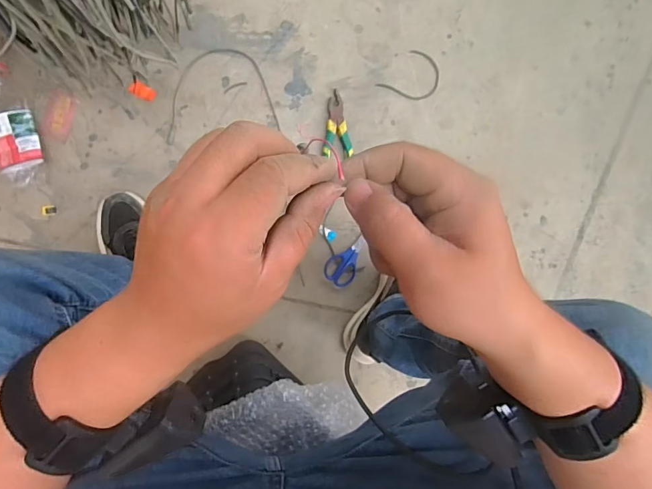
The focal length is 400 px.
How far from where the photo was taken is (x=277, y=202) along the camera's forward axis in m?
0.170

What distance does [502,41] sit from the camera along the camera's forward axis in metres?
0.885

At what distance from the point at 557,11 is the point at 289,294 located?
817 millimetres

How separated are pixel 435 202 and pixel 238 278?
10.3 centimetres

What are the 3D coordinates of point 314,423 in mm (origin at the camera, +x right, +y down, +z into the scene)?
(-16, 226, 503)

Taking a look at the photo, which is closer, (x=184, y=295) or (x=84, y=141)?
(x=184, y=295)

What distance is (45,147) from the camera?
663 millimetres

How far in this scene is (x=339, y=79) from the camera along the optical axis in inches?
31.08

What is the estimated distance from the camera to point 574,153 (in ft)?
3.020

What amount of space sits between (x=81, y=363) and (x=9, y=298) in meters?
0.135

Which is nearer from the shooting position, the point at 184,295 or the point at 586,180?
the point at 184,295

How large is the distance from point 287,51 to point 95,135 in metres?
0.390

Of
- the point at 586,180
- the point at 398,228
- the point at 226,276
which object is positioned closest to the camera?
the point at 226,276

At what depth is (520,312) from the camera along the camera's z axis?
8.13 inches

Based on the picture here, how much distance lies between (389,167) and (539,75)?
0.869m

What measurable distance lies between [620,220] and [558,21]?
450 mm

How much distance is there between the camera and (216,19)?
2.391 ft

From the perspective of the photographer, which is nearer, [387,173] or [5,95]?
[387,173]

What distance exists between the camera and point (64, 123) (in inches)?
26.50

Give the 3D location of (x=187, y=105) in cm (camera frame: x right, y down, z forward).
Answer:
(-25.9, -25.9, 72.0)

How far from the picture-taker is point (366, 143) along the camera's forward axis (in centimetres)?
79.8

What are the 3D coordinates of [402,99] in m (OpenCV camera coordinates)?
(0.149, -0.289, 0.818)

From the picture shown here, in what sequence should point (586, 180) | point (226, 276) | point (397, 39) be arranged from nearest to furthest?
point (226, 276) < point (397, 39) < point (586, 180)
